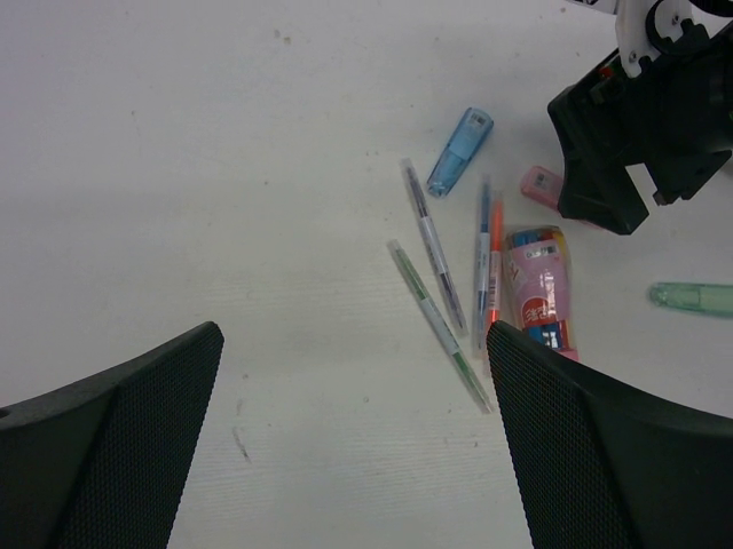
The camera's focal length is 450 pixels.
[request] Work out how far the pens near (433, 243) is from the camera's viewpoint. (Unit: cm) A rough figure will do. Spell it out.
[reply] Thirty-six centimetres
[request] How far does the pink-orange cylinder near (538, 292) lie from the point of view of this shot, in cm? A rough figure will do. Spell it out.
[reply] Thirty-three centimetres
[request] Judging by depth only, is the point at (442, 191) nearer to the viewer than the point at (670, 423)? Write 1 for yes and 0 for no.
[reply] 0
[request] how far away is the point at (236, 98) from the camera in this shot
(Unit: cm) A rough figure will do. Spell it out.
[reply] Thirty-seven centimetres
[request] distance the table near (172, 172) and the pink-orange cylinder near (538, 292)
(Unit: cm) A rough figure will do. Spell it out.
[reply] Thirty centimetres
